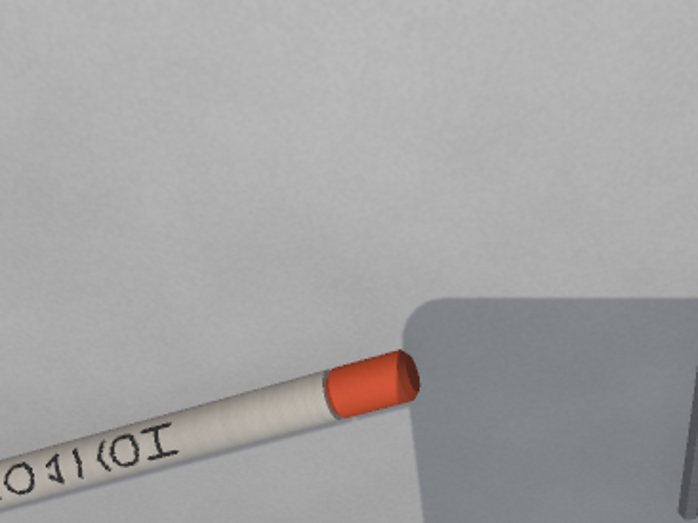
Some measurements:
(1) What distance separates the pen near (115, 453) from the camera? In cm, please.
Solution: 15cm
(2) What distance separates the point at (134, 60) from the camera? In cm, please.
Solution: 11cm
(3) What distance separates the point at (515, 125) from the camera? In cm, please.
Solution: 11cm
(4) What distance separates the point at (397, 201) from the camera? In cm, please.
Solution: 12cm
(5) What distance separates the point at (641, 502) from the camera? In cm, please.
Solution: 16cm
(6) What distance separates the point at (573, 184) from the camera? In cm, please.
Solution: 12cm
